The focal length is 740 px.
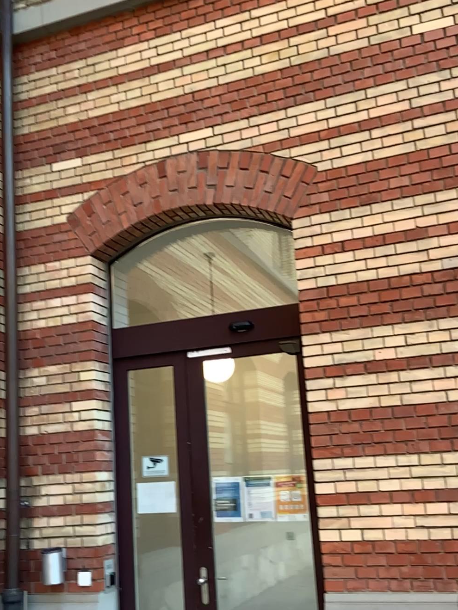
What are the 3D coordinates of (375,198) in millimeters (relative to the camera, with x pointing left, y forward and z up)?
(-921, 4711, 671)

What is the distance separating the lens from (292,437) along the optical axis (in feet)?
16.2

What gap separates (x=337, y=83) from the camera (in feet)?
16.4

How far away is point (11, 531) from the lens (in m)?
4.75

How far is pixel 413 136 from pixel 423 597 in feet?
9.05

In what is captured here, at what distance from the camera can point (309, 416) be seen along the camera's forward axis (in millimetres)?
4587

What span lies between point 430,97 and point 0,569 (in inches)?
160

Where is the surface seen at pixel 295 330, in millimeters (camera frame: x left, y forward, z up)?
(-429, 4771, -164)

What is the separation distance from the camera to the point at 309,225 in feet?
15.8

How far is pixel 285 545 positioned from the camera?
4.84 m

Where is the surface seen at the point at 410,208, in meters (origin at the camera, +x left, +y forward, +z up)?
(-1.12, 4.63, 0.59)

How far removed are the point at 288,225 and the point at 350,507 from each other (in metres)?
1.83

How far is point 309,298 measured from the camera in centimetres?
474

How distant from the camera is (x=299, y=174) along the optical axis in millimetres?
4910

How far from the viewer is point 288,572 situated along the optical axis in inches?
190
